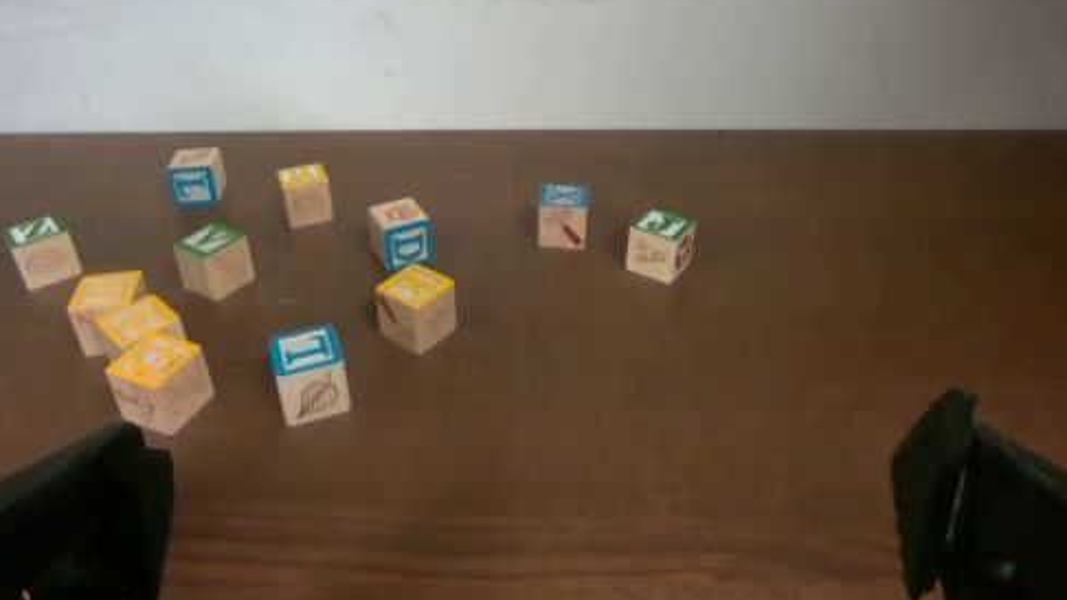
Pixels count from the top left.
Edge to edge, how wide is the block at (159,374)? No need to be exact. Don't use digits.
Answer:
forty-four millimetres
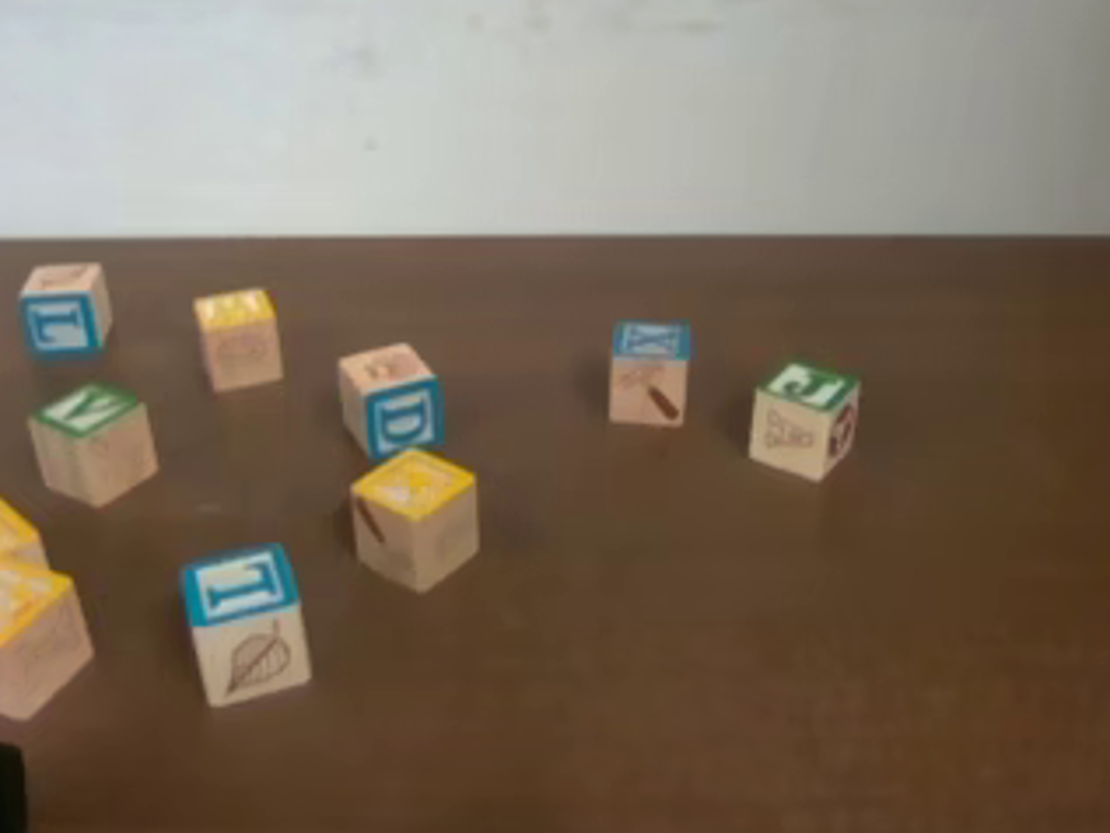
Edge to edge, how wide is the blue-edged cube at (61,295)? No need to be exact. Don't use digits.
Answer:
thirty-seven millimetres
